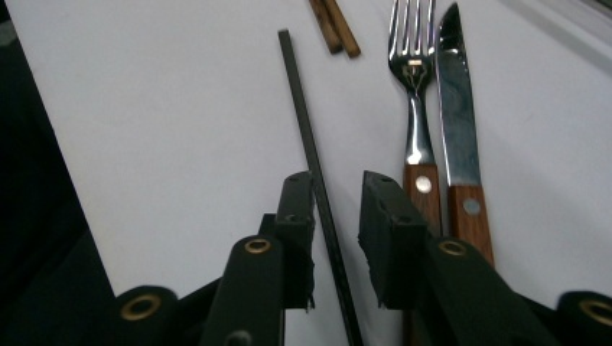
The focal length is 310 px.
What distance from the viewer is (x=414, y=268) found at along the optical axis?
73 mm

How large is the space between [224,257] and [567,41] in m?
0.192

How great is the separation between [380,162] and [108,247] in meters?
0.125

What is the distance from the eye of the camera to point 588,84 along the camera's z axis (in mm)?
143

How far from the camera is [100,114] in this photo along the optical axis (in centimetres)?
16.8

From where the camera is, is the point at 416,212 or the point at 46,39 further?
the point at 46,39

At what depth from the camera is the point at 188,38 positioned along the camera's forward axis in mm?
184

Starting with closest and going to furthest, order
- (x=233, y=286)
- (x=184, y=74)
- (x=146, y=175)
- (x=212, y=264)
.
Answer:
(x=233, y=286)
(x=212, y=264)
(x=146, y=175)
(x=184, y=74)

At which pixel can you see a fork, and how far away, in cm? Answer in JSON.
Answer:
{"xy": [413, 87], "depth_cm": 14.9}

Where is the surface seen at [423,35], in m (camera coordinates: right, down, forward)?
(0.062, -0.072, 0.162)

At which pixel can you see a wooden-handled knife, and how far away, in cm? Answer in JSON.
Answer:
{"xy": [456, 108], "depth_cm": 13.9}

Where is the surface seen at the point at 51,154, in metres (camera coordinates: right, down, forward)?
(-0.205, -0.016, 0.251)

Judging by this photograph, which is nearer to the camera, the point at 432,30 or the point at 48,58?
the point at 432,30

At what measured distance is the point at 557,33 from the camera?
156mm

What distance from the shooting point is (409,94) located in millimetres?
149

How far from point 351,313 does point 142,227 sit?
97 mm

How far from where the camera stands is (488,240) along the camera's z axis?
112 millimetres

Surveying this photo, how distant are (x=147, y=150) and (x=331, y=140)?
9.1cm

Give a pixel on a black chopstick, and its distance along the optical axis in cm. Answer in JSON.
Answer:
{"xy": [300, 108], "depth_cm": 15.2}

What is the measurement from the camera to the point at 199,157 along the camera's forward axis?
0.150 metres
